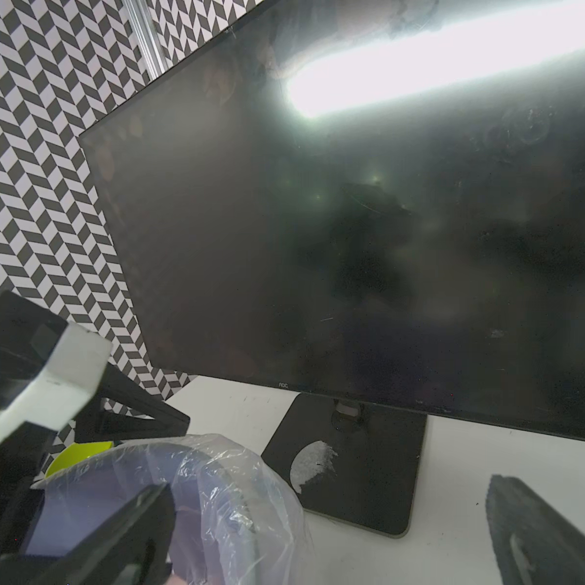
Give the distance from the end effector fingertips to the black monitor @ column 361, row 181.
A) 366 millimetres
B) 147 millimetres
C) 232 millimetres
C)
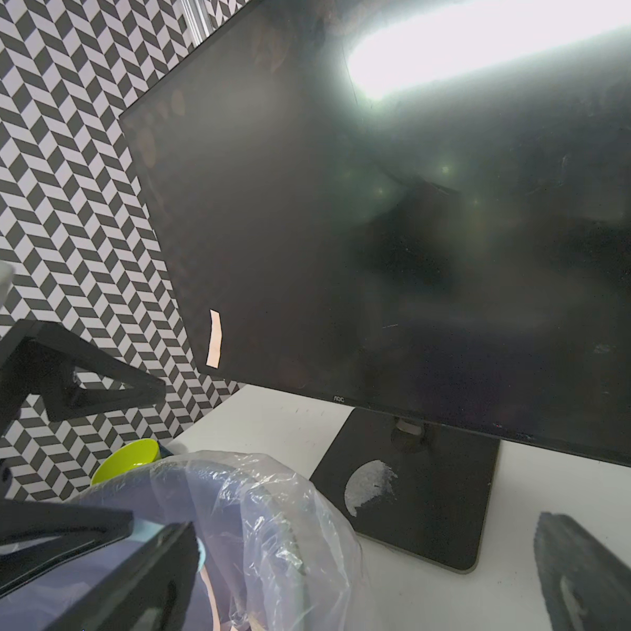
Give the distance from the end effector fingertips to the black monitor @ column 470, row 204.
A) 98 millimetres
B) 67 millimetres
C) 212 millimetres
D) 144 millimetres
C)
